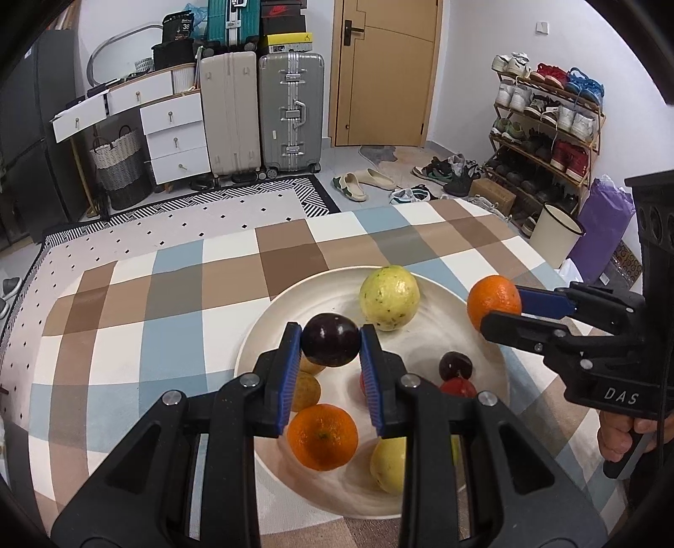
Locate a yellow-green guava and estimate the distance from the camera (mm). (390,298), 213 mm
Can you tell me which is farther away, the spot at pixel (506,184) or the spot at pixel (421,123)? spot at pixel (421,123)
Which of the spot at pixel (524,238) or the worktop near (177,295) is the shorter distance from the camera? worktop near (177,295)
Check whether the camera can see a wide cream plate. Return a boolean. True
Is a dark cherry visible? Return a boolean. True
